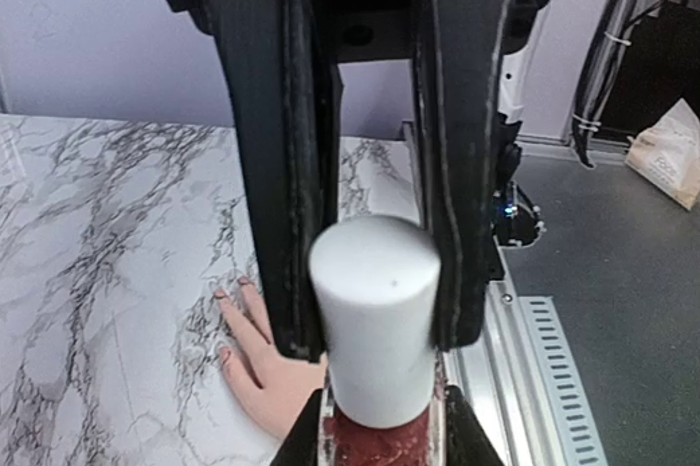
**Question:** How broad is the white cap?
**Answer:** 14 mm

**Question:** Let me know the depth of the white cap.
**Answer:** 53 mm

